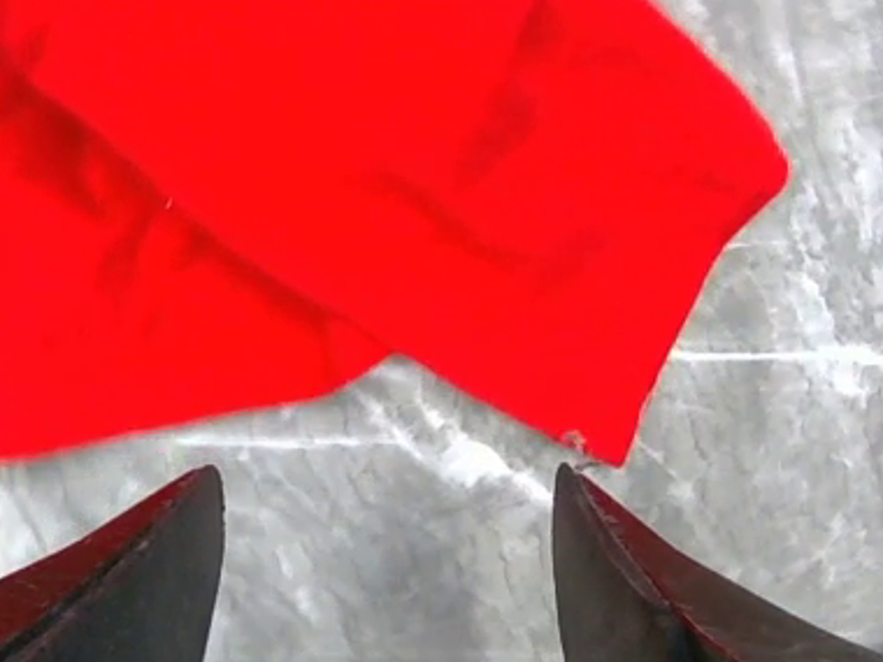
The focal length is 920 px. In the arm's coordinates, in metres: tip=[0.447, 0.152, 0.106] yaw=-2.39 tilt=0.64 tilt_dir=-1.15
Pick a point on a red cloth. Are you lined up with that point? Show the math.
Red cloth: pixel (421, 128)
Where the gripper would land if lowered straight down: (317, 358)
Gap right in the image ~ 0.026 m
Gap up in the image ~ 0.056 m
Image right, in the arm's axes = (cos(yaw), sin(yaw)) = (cos(-2.39), sin(-2.39)) = (-0.731, -0.683)
Image up, in the arm's axes = (-sin(yaw), cos(yaw)) = (0.683, -0.731)
Move = gap right * image right + gap up * image up = 0.026 * (-0.731, -0.683) + 0.056 * (0.683, -0.731) = (0.019, -0.059) m
Goal = tip + move = (0.447, 0.152) + (0.019, -0.059) = (0.466, 0.093) m
Length of the move = sqrt(0.019**2 + (-0.059)**2) = 0.062 m
Lined up (within 0.02 m)? 0.062 >= 0.02, so no
